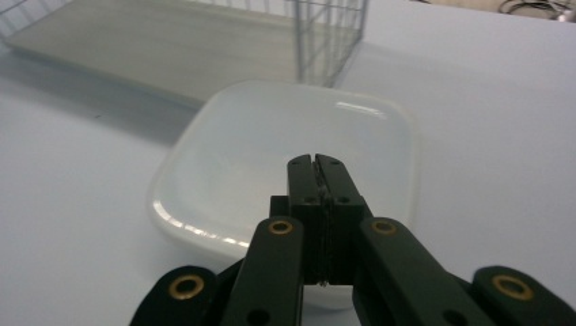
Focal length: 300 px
The spot at pixel (459, 93) is at a depth of 25.8 cm.
From the spot at pixel (462, 21) to the spot at pixel (394, 91) it is 14.5 cm.
The distance between the lens and the spot at pixel (394, 91) is 26.5 cm.
The depth of the spot at pixel (462, 21) is 32.2 cm.
The distance of the spot at pixel (438, 257) from the spot at pixel (459, 93) is about 15.6 cm.
The spot at pixel (507, 193) and the spot at pixel (67, 71) are 43.5 cm apart.
